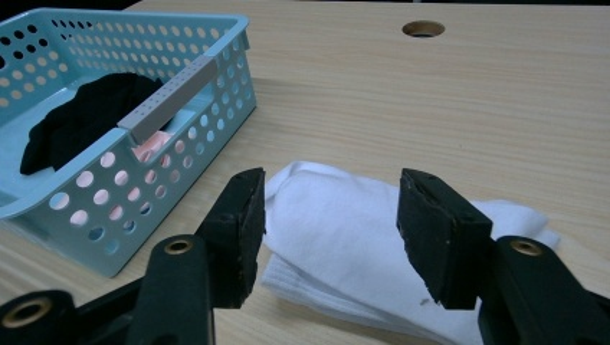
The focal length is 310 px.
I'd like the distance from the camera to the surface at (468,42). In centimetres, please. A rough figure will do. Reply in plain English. The distance between the lens and the surface at (468,42) is 34 cm.
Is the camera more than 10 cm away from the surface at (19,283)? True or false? True.
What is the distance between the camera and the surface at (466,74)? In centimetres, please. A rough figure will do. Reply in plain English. The range from the camera to the surface at (466,74) is 30 cm.
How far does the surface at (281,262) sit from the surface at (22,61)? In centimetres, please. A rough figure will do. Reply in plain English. A string stretched from the surface at (22,61) to the surface at (281,262) would measure 38 cm.
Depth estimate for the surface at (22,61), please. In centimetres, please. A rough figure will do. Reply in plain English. The surface at (22,61) lies at roughly 34 cm from the camera.
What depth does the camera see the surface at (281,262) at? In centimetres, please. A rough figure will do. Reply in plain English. In camera coordinates, the surface at (281,262) has a depth of 17 cm.
